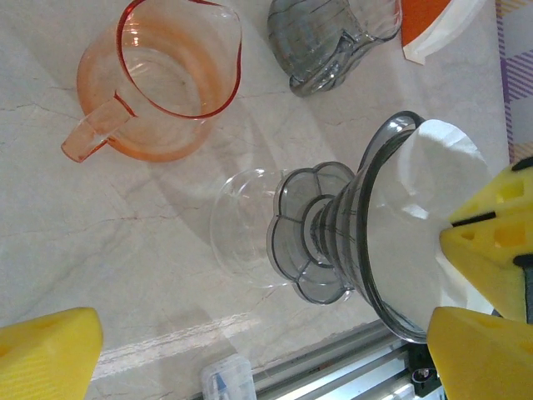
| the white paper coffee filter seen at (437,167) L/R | right |
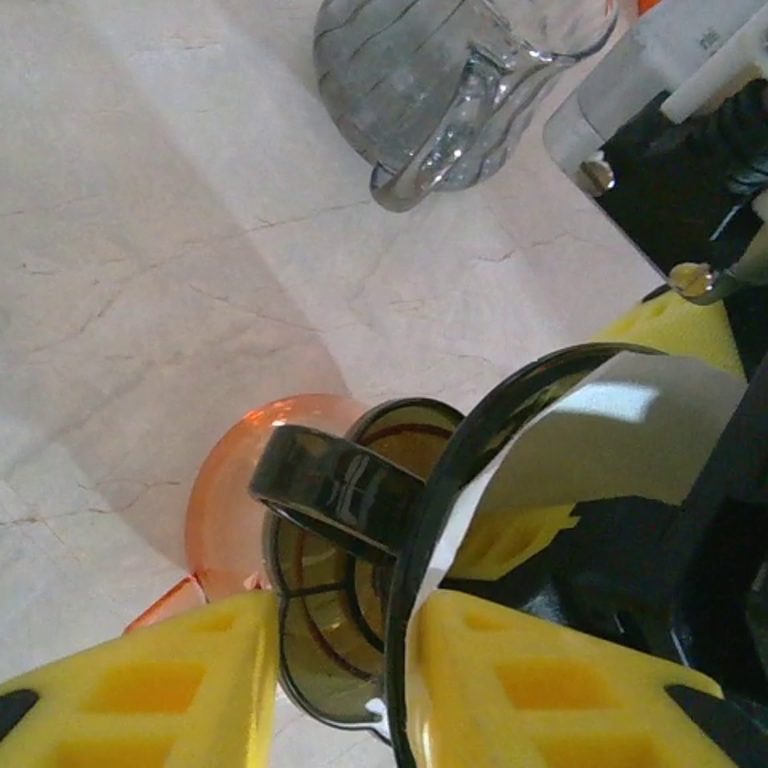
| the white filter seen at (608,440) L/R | right |
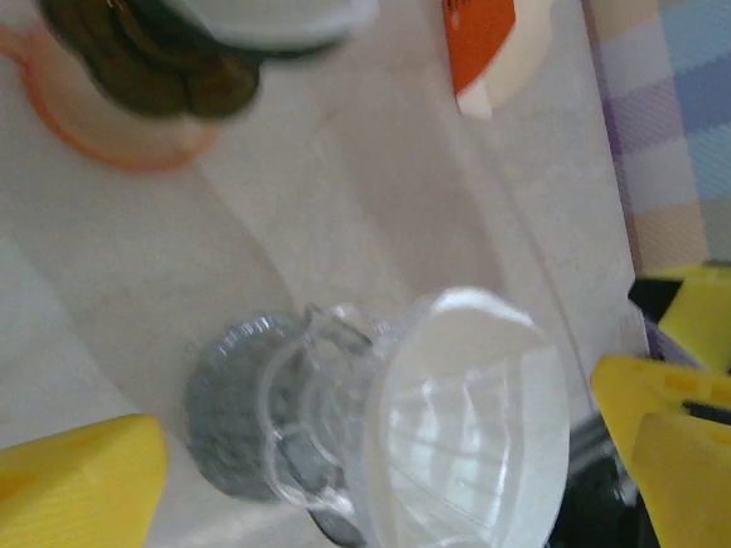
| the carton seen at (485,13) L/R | right |
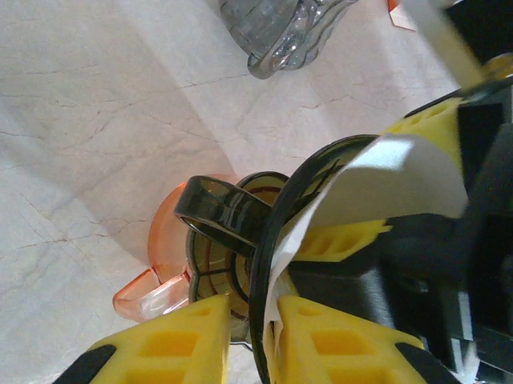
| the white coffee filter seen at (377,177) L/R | right |
